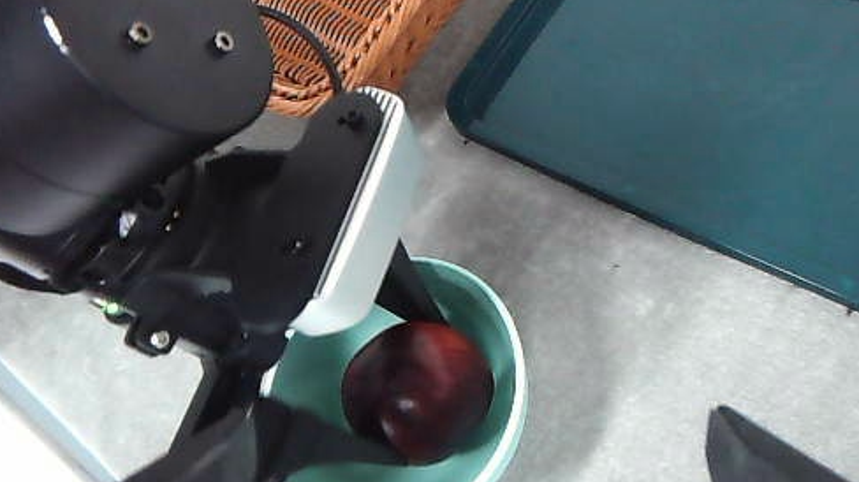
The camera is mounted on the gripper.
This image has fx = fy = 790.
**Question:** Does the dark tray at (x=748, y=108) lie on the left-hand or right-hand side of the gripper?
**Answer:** right

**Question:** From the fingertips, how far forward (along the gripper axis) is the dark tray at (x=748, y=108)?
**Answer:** 28.8 centimetres

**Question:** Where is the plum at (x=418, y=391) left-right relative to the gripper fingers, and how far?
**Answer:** left 2.4 centimetres

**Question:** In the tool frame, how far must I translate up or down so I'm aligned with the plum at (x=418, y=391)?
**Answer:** down 8.8 centimetres

